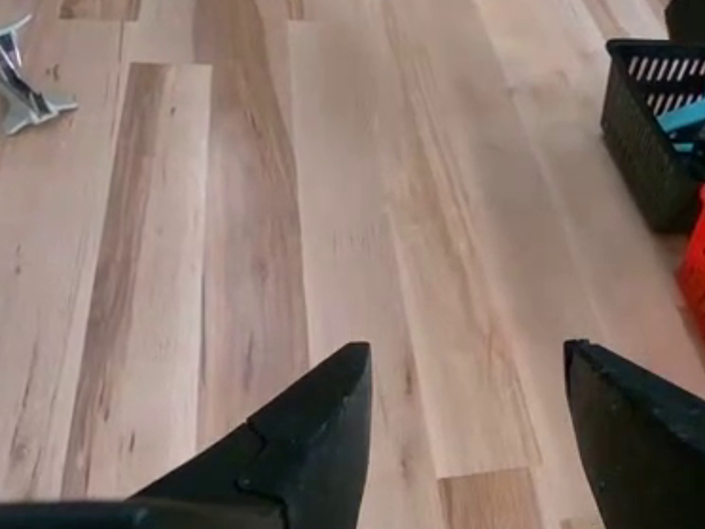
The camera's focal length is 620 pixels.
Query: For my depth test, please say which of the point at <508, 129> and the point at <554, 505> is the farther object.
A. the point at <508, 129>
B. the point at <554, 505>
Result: A
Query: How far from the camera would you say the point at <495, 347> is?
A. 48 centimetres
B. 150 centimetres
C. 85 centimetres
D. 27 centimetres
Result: D
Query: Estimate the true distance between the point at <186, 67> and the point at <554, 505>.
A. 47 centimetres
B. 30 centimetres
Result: B
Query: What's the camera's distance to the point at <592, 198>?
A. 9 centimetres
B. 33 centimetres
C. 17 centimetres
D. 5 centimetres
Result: B
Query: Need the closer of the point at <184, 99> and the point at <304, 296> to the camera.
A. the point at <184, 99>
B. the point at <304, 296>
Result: B
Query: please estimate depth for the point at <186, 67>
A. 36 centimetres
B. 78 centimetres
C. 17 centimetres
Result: A
